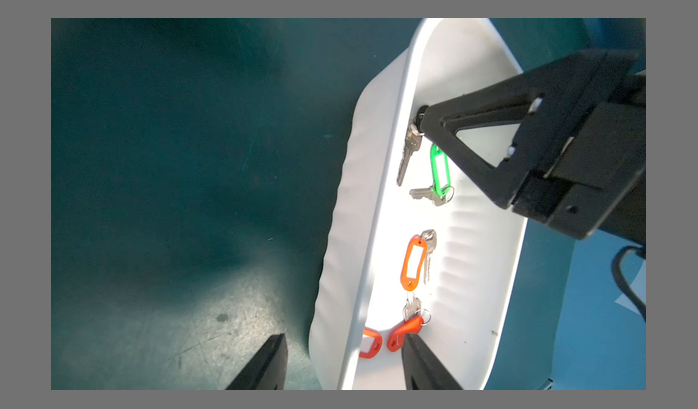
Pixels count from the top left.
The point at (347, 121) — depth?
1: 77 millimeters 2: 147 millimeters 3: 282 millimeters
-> 2: 147 millimeters
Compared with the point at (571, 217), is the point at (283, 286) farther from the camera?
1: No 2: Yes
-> 2: Yes
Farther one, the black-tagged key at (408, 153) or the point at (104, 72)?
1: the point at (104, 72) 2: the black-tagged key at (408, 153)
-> 2: the black-tagged key at (408, 153)
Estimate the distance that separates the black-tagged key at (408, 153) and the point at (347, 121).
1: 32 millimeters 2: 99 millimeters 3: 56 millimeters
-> 3: 56 millimeters
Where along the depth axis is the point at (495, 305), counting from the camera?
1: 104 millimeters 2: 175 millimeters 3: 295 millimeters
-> 2: 175 millimeters
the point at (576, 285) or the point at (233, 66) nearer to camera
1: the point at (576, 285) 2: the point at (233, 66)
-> 2: the point at (233, 66)
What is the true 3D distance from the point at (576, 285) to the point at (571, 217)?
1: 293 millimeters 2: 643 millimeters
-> 2: 643 millimeters
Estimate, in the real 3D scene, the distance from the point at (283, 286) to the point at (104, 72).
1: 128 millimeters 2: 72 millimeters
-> 1: 128 millimeters
